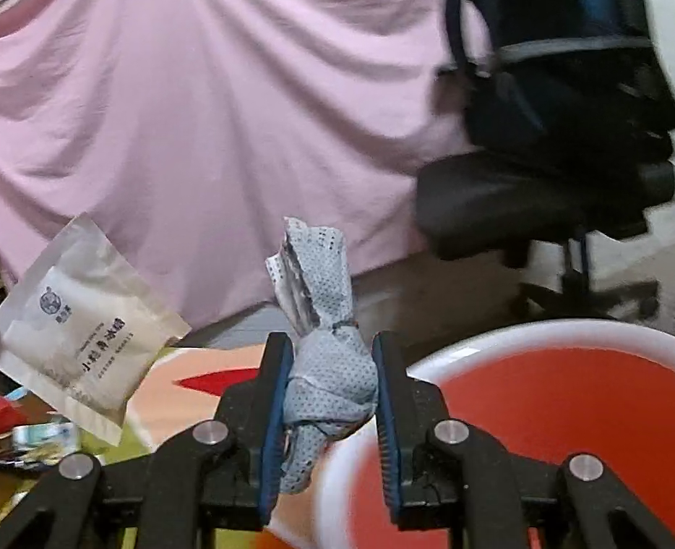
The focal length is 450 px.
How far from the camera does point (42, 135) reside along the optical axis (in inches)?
37.11

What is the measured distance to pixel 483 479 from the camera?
66mm

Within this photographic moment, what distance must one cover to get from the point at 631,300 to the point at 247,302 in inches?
39.39

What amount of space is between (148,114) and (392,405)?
3.589 ft

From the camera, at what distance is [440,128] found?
0.989 m

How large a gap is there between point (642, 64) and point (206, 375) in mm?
630

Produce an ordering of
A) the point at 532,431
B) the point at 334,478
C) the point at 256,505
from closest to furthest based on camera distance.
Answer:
the point at 256,505 → the point at 334,478 → the point at 532,431

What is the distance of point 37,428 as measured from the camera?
0.961 feet

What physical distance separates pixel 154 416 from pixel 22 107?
108.6cm

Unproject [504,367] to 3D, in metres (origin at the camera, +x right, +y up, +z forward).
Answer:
(0.136, -0.077, 0.339)

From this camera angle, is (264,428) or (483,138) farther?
(483,138)

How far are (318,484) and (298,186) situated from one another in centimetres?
87.1

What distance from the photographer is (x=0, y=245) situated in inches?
38.00

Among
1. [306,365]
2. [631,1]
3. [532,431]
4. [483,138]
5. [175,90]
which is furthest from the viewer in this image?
[175,90]

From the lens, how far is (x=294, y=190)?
106.1 centimetres

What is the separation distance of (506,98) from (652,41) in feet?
0.797

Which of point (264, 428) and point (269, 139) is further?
point (269, 139)

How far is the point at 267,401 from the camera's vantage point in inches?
3.47

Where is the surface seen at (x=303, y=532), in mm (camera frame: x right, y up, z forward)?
(-18, -149, 225)

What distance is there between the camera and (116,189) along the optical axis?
39.92 inches

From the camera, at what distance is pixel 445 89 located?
0.959 m

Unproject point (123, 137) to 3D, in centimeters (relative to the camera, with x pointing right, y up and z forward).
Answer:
(-53.8, 33.6, 98.2)

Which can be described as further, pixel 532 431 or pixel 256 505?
pixel 532 431
